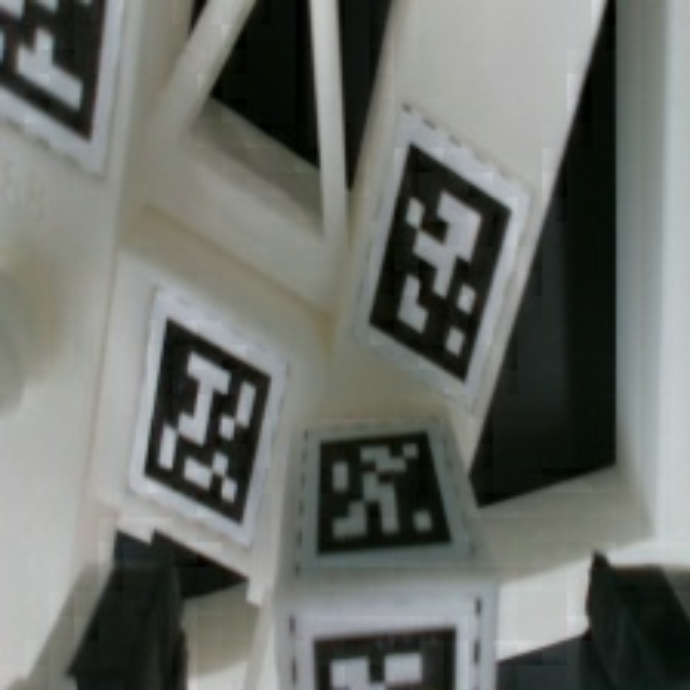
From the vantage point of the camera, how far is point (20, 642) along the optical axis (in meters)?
0.103

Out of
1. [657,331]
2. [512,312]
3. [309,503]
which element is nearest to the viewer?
[309,503]

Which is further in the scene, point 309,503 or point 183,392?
point 183,392

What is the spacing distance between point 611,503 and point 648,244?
6.4 cm

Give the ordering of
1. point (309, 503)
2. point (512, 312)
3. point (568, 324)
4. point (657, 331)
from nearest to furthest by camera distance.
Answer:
point (309, 503), point (512, 312), point (657, 331), point (568, 324)

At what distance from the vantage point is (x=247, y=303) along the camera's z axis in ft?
0.298

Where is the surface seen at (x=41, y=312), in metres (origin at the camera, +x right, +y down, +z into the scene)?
(-0.057, -0.003, 0.090)

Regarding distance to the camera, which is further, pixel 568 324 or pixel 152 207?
pixel 568 324

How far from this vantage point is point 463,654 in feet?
0.194

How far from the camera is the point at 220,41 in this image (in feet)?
0.281

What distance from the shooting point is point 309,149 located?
182mm

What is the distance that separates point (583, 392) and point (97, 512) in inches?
7.18

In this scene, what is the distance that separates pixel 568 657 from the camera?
235 mm

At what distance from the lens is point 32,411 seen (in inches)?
3.65

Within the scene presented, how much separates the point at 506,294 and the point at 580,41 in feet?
0.087

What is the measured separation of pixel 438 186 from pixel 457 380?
0.069 ft

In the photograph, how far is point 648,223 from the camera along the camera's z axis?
16.9cm

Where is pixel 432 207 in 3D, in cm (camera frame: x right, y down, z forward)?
(1.5, -1.3, 8.5)

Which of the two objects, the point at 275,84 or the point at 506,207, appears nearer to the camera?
the point at 506,207

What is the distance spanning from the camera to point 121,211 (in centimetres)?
8.6

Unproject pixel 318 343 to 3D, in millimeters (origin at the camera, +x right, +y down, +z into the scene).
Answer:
(-6, 0, 92)

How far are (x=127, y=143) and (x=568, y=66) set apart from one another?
0.075m
